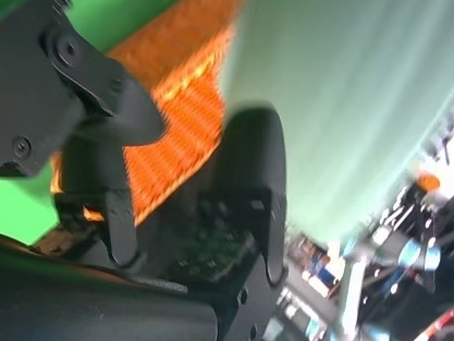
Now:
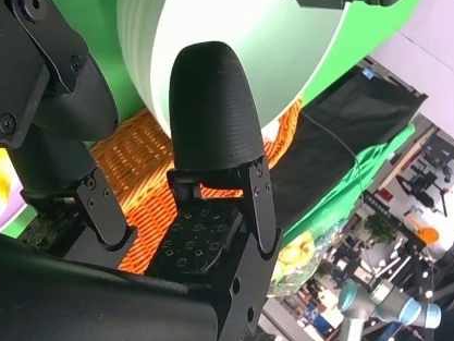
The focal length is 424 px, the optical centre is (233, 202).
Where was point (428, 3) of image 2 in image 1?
out of view
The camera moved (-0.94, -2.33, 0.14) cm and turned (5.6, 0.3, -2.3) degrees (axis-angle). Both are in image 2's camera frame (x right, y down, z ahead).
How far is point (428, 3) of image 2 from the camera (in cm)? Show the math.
Same point in image 1: out of view, so can't triangulate
Depth by eye ≈ 235.3 cm
